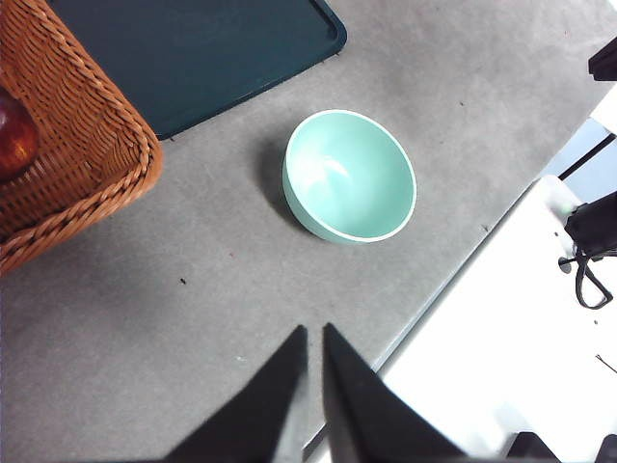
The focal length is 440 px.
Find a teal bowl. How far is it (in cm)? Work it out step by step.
Position in the image: (349, 177)
Edge pixels: (281, 177), (415, 177)
Size in the image = 415 - 281 = 134 px
Actual size ≈ 11.8 cm
Depth = focal length * actual size / size in the image = 440 * 11.8 / 134 = 38.7 cm
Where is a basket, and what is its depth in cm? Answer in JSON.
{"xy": [87, 164], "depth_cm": 32.5}
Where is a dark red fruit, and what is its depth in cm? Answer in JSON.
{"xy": [13, 135], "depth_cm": 26.4}
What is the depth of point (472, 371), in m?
0.406
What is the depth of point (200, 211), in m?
0.357
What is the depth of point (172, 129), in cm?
36.5
